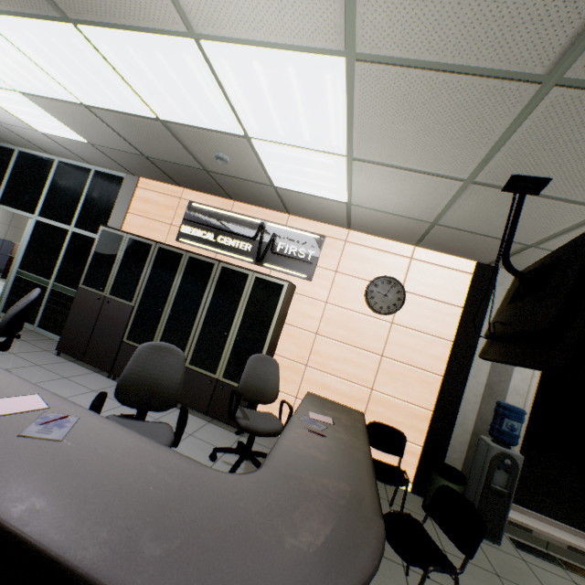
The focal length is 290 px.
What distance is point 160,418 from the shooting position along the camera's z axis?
3.77m

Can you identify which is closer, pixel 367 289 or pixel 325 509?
pixel 325 509

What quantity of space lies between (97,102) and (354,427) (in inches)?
178

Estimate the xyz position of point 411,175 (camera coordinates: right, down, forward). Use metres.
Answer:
(1.05, -1.02, 2.56)

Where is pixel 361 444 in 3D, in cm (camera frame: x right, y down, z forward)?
(69, 153, 294)

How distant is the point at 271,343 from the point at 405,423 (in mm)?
2176

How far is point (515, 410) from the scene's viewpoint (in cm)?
349

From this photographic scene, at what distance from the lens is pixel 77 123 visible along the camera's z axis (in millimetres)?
3811

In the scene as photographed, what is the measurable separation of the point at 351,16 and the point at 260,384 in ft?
10.8

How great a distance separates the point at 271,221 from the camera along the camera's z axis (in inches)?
189

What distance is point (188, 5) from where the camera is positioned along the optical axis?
1.63 m

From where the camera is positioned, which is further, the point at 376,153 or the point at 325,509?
the point at 376,153

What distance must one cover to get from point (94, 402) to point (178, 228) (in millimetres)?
3643

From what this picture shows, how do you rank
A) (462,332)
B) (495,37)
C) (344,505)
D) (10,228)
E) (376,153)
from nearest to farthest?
(495,37)
(344,505)
(376,153)
(462,332)
(10,228)

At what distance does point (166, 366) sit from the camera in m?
2.61

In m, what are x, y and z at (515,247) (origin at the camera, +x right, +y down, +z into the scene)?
(2.50, -0.51, 3.29)

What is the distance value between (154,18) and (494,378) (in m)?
5.05

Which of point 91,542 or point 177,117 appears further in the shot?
point 177,117

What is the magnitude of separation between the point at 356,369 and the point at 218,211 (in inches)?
133

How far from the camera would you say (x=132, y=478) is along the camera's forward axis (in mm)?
1506

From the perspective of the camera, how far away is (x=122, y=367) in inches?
173

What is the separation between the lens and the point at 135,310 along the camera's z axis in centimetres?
446

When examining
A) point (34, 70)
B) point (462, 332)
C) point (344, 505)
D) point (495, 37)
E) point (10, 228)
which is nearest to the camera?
point (495, 37)
